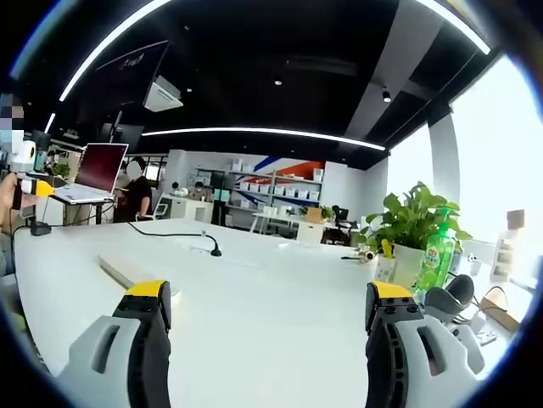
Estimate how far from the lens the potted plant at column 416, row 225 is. ~17.5 in.
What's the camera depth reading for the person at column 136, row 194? ~67.4 in.
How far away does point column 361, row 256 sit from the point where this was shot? ~29.2 in.
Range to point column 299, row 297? ~14.3 in.
